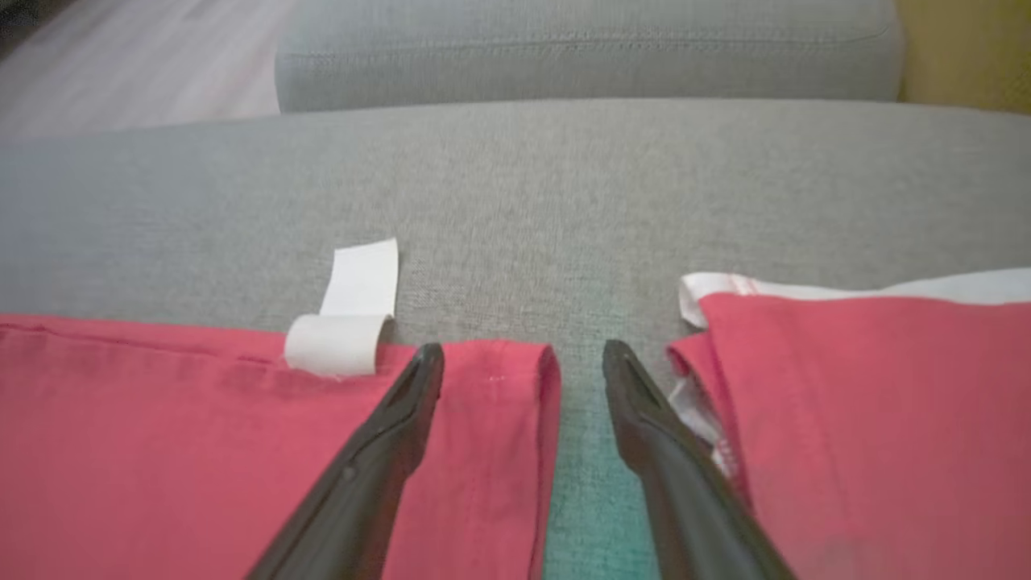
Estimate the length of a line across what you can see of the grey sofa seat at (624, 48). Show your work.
True size: about 51.5 cm
Endpoints: (276, 56), (902, 43)
Size in the image = sqrt((902 - 276)^2 + (56 - 43)^2) = 626 px
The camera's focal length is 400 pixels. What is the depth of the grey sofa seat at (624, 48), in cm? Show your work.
Depth = focal length * true size / size in the image = 400 * 51.5 / 626 = 32.9 cm
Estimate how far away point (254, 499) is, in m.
0.103
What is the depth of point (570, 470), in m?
0.107
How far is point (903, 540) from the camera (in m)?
0.067
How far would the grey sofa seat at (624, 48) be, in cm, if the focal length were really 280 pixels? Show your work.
Depth = focal length * true size / size in the image = 280 * 51.5 / 626 = 23.0 cm
